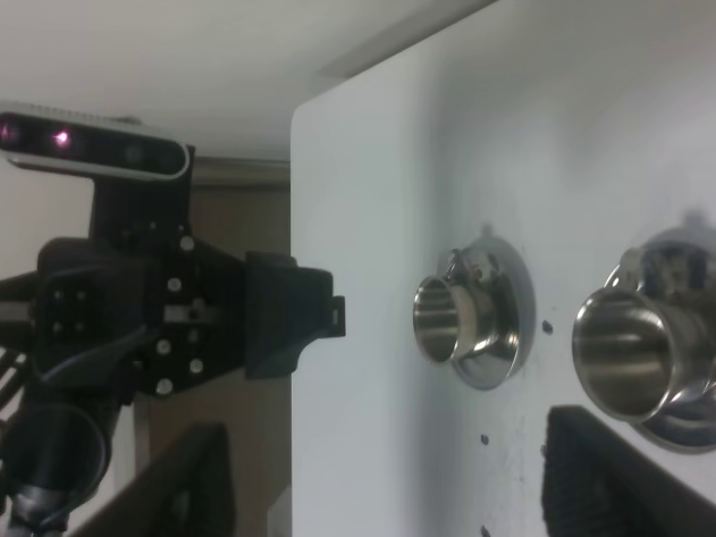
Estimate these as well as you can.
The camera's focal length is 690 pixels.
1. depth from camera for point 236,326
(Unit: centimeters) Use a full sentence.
From where the picture was taken, point 236,326 is about 28.0 cm away.
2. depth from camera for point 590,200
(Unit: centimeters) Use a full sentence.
From where the picture was taken, point 590,200 is about 36.5 cm away.
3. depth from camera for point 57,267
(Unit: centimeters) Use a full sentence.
From where the picture was taken, point 57,267 is about 23.6 cm away.
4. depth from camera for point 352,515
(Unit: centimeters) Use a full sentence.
From where the picture was taken, point 352,515 is about 66.3 cm away.
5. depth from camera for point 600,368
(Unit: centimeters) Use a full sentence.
From where the picture was taken, point 600,368 is about 31.0 cm away.
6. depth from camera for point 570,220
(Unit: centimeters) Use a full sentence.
From where the picture was taken, point 570,220 is about 37.9 cm away.
